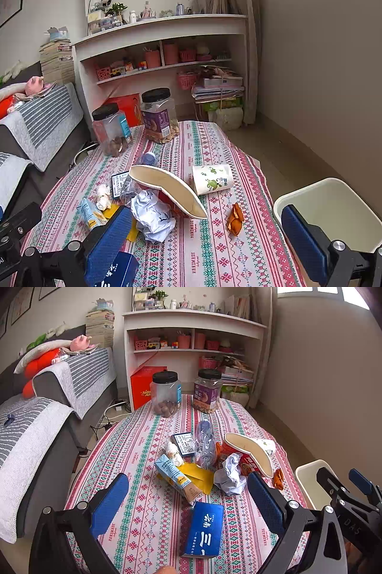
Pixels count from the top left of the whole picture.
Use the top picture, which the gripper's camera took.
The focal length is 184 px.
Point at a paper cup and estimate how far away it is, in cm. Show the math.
Pixel: (212, 179)
Edges: (193, 181), (233, 176)
Size in the image = √((233 − 193)² + (181 − 176)²) = 40 px
Physical size ≈ 8.4 cm
Depth = focal length × physical size / size in the image = 184 × 8.4 / 40 = 38.6 cm
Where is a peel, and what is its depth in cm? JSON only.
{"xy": [234, 219], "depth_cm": 32.8}
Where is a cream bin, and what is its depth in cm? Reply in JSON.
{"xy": [330, 215], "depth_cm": 41.7}
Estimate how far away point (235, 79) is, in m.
1.089
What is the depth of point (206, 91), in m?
1.079
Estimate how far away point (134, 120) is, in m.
1.093
